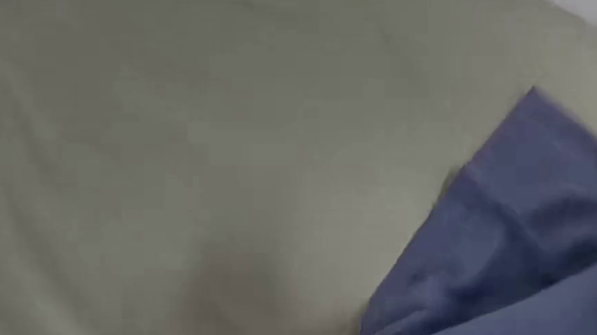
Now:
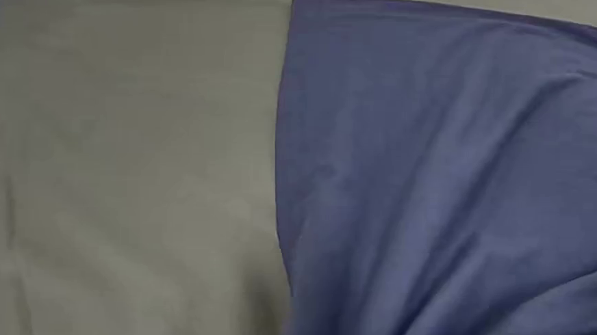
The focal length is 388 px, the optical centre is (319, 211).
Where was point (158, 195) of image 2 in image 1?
[140, 269]
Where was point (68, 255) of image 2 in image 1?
[34, 324]
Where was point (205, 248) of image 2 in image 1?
out of view
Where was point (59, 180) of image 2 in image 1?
[27, 216]
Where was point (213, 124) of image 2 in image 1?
[211, 180]
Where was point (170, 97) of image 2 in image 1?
[165, 129]
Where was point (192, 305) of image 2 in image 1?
out of view
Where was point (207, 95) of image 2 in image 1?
[208, 136]
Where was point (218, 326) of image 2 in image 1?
out of view
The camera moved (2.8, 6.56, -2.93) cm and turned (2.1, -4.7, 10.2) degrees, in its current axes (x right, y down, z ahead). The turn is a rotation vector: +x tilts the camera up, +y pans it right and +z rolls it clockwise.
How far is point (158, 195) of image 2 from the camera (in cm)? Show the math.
Match in image 1: (140, 269)
Lens distortion: too large to triangulate
Depth ≈ 23.5 cm
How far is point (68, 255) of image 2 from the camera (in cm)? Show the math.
Match in image 1: (34, 324)
Lens distortion: too large to triangulate
Depth ≈ 20.6 cm
